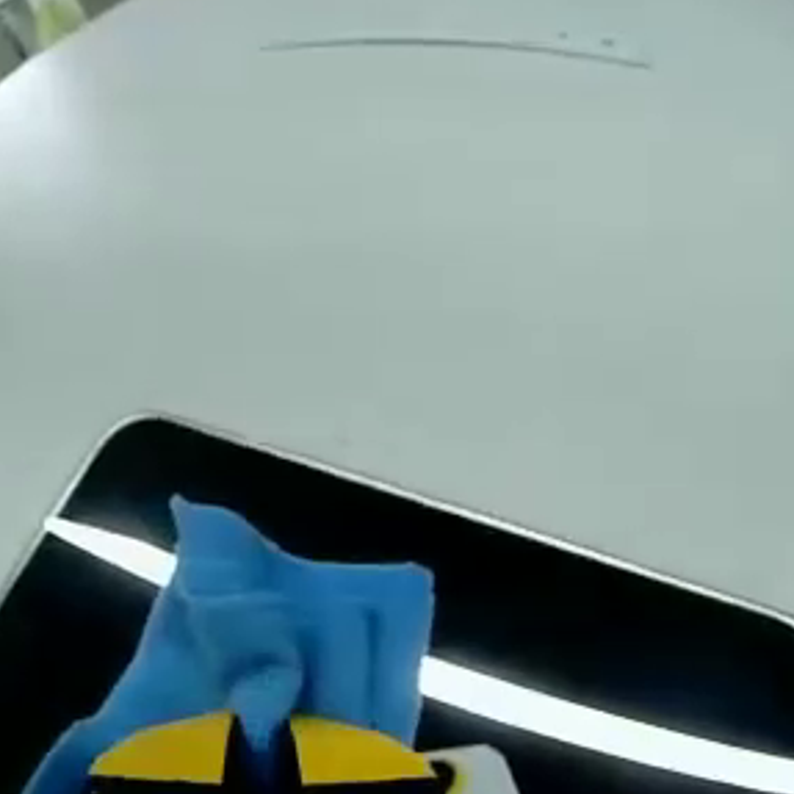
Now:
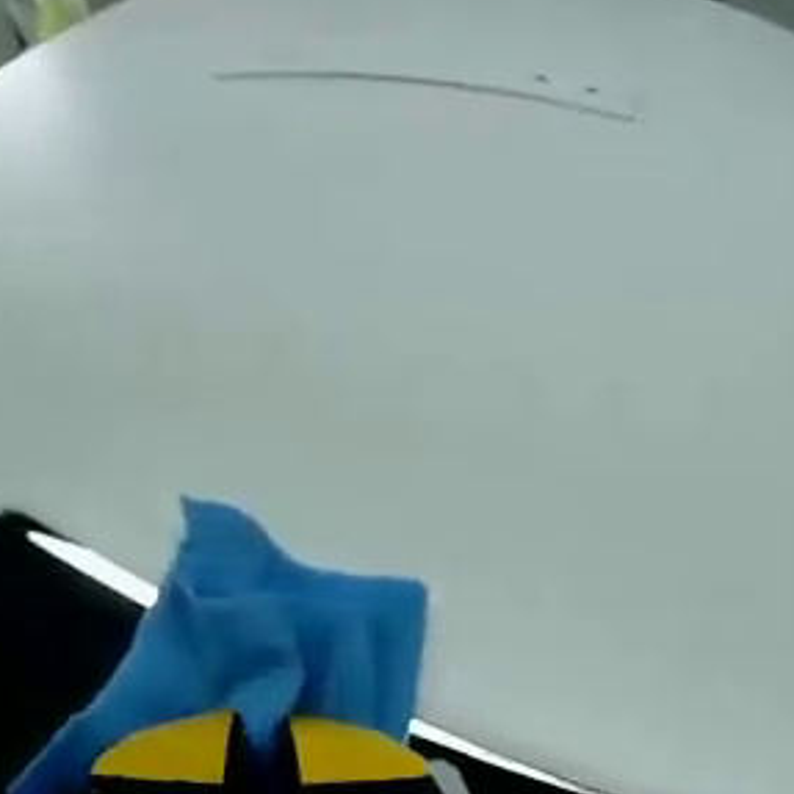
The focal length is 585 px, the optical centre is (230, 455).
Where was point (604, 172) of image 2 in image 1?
[617, 111]
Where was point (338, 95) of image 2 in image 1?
[366, 61]
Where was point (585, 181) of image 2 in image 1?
[601, 119]
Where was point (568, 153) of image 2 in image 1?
[583, 97]
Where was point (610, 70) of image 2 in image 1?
[610, 26]
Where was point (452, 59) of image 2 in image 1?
[464, 25]
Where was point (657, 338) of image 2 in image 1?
[683, 240]
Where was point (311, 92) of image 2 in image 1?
[339, 60]
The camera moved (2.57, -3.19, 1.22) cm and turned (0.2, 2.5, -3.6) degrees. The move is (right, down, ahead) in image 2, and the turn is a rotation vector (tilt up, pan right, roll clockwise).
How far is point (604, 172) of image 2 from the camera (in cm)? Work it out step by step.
In image 1: (617, 111)
Lens distortion: too large to triangulate
Estimated depth ≈ 21.6 cm
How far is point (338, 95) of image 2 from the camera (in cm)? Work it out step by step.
In image 1: (366, 61)
Lens distortion: too large to triangulate
Estimated depth ≈ 30.8 cm
